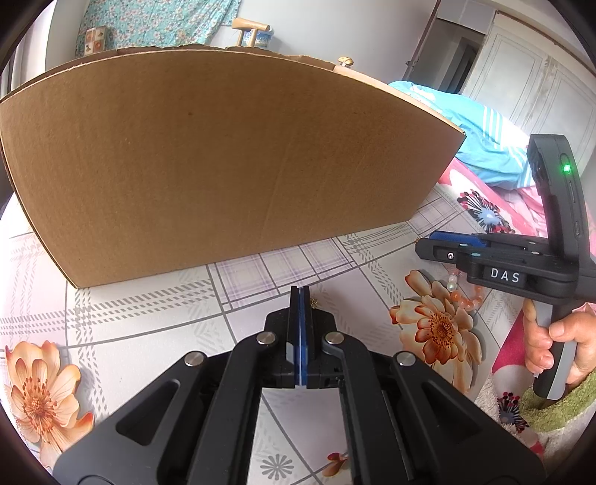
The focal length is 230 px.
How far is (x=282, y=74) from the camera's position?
62 millimetres

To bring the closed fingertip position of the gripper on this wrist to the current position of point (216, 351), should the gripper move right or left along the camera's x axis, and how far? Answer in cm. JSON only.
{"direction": "left", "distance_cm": 4.1}

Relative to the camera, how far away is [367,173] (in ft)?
0.42

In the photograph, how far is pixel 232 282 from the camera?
5.05 inches

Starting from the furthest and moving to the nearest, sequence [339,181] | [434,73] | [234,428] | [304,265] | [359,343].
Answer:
[434,73] > [304,265] > [339,181] > [359,343] > [234,428]

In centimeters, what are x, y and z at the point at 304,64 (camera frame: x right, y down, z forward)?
(0.2, -5.9, 6.2)

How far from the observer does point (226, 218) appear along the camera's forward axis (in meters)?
0.11

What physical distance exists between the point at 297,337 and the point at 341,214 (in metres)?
0.10

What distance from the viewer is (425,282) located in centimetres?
17.5

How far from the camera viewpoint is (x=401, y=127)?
107 millimetres

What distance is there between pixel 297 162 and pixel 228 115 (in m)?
0.04

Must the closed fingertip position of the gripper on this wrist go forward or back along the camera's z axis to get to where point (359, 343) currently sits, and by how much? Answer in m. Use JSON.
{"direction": "back", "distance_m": 0.057}

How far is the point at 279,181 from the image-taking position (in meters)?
0.10

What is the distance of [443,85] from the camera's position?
7.872 feet

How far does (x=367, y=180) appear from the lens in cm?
13.5

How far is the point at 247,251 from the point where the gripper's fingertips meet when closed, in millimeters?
42

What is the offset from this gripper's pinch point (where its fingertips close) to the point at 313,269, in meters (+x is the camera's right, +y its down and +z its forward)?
(0.010, -0.013, 0.021)

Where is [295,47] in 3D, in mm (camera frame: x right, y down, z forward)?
(-41, -1774, 1589)

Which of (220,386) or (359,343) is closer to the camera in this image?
(220,386)

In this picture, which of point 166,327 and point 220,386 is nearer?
point 220,386

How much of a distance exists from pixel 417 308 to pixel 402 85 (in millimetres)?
894

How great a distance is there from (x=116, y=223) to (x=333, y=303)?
0.13 metres

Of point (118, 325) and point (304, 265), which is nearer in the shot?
point (118, 325)

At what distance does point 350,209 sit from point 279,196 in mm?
62

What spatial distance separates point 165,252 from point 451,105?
0.92 metres

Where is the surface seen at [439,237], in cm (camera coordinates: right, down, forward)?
(13.3, 0.0, 18.7)

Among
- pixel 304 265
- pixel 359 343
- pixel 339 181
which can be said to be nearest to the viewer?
pixel 359 343
